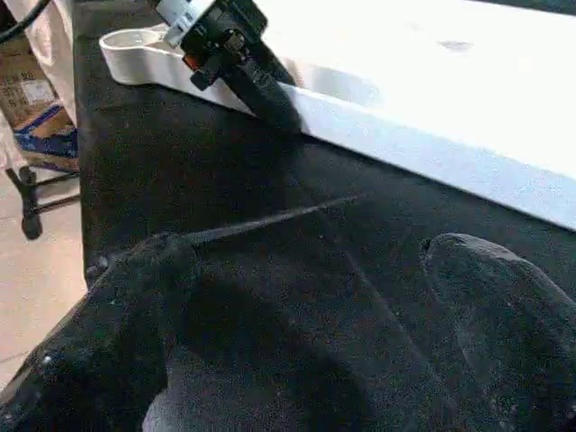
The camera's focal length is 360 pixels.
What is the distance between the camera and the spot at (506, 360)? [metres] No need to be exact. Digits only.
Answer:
0.07
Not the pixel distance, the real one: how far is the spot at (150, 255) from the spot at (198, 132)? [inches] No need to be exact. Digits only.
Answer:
9
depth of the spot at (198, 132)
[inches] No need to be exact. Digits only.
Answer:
12
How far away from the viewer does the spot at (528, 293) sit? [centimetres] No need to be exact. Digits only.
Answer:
7
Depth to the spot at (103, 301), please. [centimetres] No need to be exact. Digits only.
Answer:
7
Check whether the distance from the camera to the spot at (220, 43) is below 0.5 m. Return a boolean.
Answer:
True
